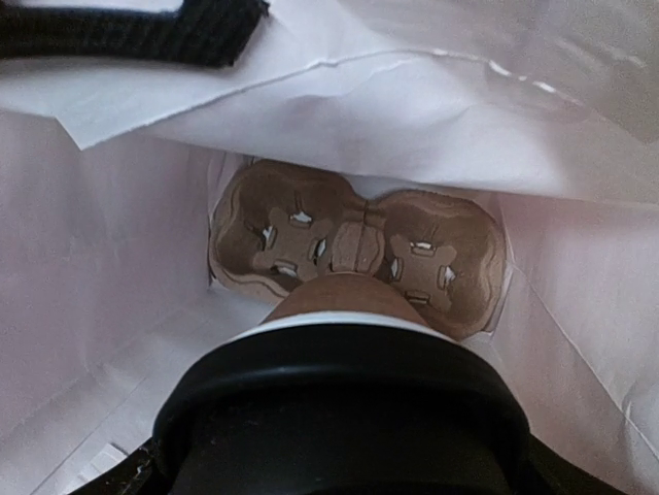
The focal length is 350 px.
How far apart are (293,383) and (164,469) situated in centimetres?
4.6

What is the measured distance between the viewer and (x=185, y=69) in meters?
0.062

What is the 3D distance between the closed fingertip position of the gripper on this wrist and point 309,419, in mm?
51

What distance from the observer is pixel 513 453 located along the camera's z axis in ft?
0.213

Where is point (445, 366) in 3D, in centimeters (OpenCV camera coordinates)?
(1.9, 2.1, 5.6)

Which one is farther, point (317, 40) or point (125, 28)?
point (317, 40)

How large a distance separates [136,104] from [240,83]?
2.4cm

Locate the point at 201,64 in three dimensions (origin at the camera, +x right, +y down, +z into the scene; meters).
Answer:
(-0.026, -0.035, 0.059)

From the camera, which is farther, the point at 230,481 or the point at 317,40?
the point at 317,40

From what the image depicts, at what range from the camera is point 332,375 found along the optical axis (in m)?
0.052

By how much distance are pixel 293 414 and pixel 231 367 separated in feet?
0.044

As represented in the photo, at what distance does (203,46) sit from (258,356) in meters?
0.057

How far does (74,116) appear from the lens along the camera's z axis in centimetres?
6.0

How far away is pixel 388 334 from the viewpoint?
0.061 m

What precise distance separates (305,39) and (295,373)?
6.5 centimetres

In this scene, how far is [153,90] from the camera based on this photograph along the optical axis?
0.209ft

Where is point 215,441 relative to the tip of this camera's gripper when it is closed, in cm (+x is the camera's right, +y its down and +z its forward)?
(-2.2, -2.1, -4.2)

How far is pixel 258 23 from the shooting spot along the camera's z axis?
2.39 inches

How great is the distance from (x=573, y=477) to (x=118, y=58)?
0.400ft

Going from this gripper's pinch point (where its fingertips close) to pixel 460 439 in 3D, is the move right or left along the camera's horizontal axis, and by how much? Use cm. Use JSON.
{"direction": "right", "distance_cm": 2.0}

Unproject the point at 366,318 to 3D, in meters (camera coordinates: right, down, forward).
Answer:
(0.006, 0.014, 0.066)

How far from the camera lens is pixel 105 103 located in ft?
0.202

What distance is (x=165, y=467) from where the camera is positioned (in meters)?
0.064
